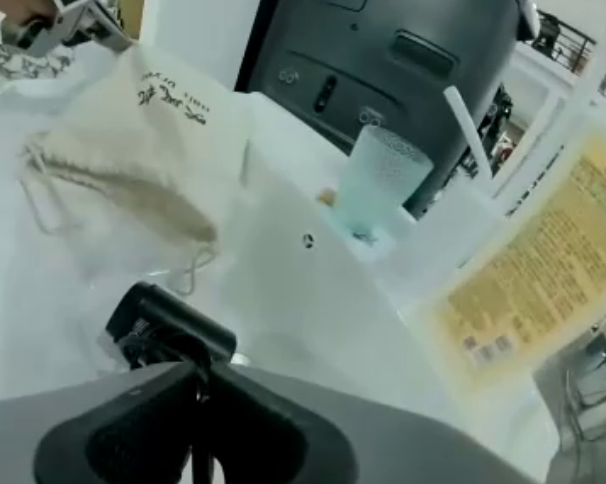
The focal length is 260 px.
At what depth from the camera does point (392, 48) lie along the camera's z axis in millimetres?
450

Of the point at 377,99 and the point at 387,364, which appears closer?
the point at 387,364

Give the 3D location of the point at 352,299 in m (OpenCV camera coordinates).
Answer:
(0.051, 0.058, 0.272)

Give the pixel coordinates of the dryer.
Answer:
(172,326)

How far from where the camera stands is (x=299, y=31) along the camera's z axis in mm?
522

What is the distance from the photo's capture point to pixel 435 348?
22.2 centimetres

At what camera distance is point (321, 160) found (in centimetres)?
37.3

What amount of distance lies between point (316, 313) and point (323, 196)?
14.0 cm

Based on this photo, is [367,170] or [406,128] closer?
[367,170]

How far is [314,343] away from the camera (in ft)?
0.965

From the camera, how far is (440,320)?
0.223 metres

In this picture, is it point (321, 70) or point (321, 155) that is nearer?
point (321, 155)

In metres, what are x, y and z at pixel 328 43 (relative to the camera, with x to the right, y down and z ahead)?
(0.084, -0.428, 0.502)

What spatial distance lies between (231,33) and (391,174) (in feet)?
1.895

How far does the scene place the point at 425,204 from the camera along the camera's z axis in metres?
0.638

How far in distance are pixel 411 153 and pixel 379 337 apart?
0.189 metres

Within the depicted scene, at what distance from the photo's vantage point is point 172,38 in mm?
436

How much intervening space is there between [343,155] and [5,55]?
0.938 m
